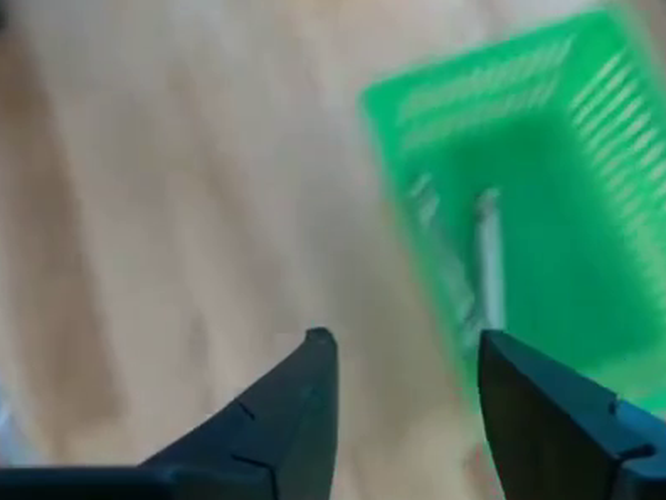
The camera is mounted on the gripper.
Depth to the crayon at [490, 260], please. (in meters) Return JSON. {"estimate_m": 0.246}
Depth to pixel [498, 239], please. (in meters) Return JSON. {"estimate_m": 0.250}
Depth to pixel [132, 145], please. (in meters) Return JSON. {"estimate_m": 0.279}
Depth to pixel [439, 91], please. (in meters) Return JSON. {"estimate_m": 0.225}
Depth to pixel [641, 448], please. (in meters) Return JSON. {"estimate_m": 0.060}
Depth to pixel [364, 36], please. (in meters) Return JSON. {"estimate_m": 0.281}
